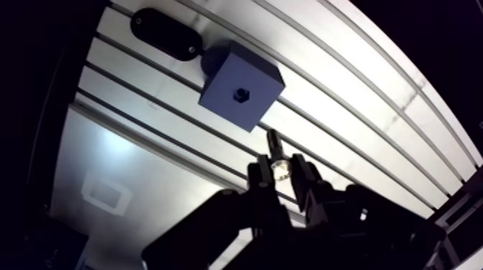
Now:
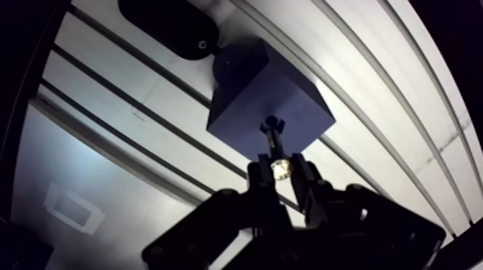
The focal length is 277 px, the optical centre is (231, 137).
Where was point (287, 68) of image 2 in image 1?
[248, 56]
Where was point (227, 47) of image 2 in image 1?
[209, 49]
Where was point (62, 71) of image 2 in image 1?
[93, 80]
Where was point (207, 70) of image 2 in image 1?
[197, 67]
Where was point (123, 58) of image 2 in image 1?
[138, 65]
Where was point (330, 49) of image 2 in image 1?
[284, 39]
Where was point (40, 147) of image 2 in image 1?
[78, 141]
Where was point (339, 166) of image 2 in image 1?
[313, 130]
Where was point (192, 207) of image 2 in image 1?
[201, 176]
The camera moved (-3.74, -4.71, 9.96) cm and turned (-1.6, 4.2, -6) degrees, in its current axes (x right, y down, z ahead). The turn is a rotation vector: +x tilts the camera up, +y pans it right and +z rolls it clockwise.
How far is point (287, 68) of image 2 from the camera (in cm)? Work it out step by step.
Same point in image 1: (248, 56)
Lens distortion: small
Corrected for the turn = (248, 56) rotated by (1.6, -4.2, 6) degrees = (237, 49)
Parallax in x = 237 − 287 = -50 px
Pixels from centre = 237 − 231 = 6 px
Depth = (focal length × move right − pixels from centre × move ahead) ÷ parallax = (277 × (-3.74) − 6 × 9.96) ÷ (-50) = (-1035.98 − 59.76) ÷ (-50) = -1095.74 ÷ (-50) = 21.9 cm
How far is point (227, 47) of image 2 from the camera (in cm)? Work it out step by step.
Same point in image 1: (209, 49)
Lens distortion: small
Corrected for the turn = (209, 49) rotated by (1.6, -4.2, 6) degrees = (198, 37)
Parallax in x = 198 − 227 = -29 px
Pixels from centre = 198 − 231 = -33 px
Depth = (focal length × move right − pixels from centre × move ahead) ÷ parallax = (277 × (-3.74) − (-33) × 9.96) ÷ (-29) = (-1035.98 − (-328.68)) ÷ (-29) = -707.3 ÷ (-29) = 24.4 cm
